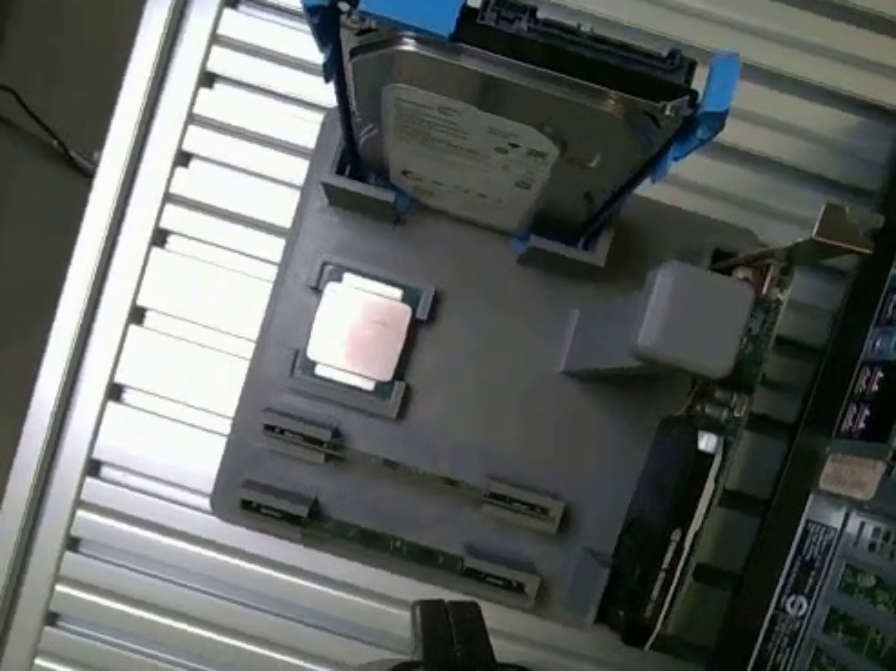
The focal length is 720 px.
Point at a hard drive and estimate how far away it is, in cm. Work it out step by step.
Position in the image: (482, 128)
Edges: (342, 65), (656, 162)
Size in the image = √((656 - 342)² + (162 - 65)²) = 329 px
Physical size ≈ 10.2 cm
Distance = focal length · physical size / size in the image = 720 · 10.2 / 329 = 22.3 cm
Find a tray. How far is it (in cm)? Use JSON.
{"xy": [482, 413], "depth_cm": 34.2}
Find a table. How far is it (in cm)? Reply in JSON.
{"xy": [157, 357], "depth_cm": 35.3}
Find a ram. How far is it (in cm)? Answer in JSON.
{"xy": [388, 544], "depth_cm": 34.8}
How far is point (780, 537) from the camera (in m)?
0.332
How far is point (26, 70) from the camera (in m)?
1.153
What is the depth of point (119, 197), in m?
0.349
